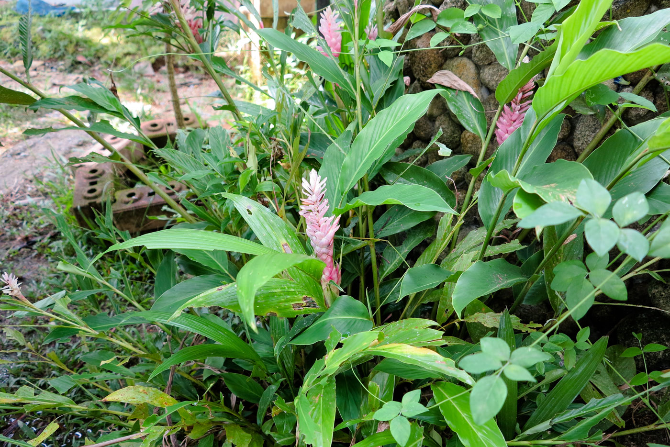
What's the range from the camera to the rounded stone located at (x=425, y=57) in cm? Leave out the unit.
111
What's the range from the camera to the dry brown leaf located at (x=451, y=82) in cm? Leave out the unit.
97
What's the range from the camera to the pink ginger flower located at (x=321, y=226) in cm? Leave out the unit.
77
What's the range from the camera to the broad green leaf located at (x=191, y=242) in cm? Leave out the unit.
66
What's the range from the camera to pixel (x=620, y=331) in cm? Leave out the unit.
91
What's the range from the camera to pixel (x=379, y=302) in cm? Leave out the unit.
100
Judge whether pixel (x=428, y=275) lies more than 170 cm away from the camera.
nope
